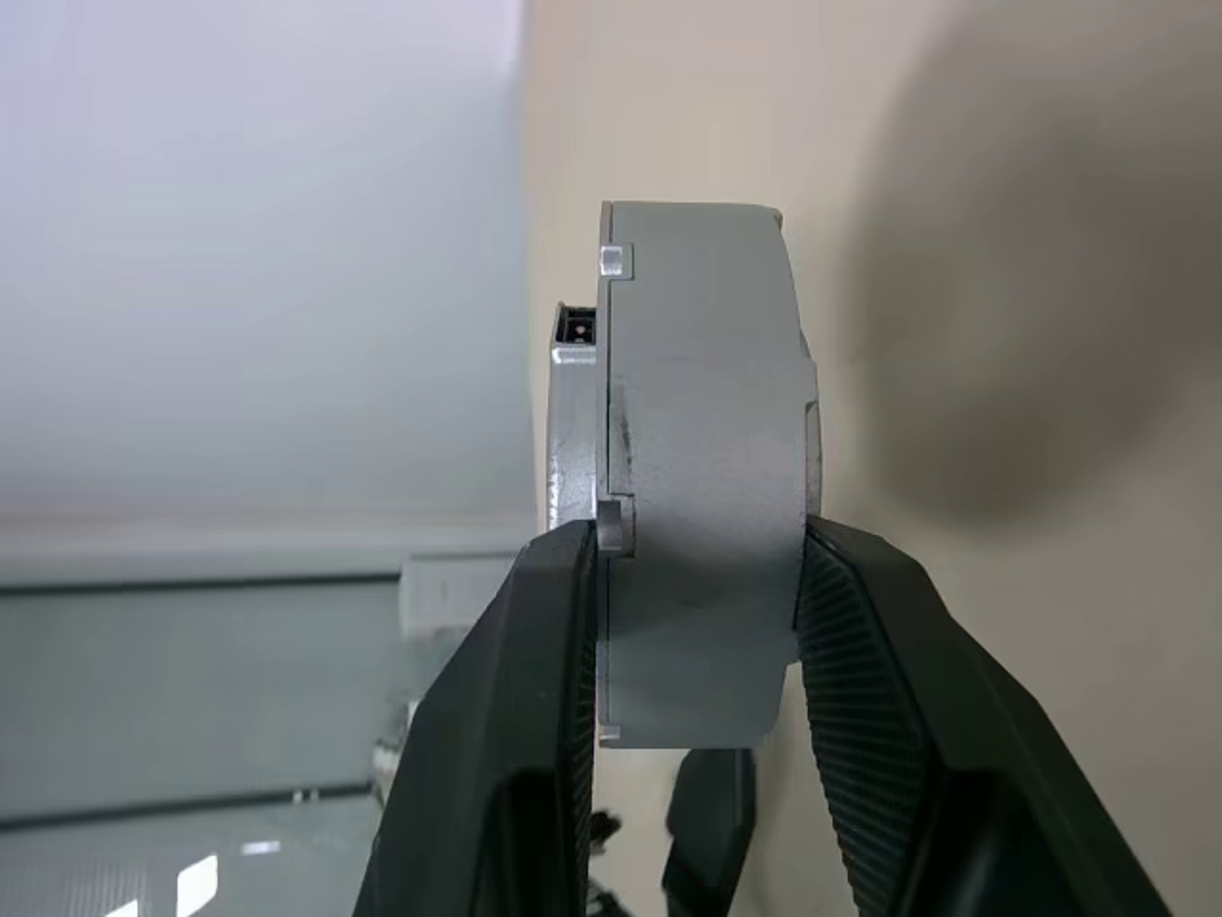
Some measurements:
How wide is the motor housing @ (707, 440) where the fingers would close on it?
3.6 cm or so.

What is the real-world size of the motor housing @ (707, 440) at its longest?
Around 8.0 cm, longest side.

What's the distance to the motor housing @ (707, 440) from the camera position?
That's 9.0 cm.

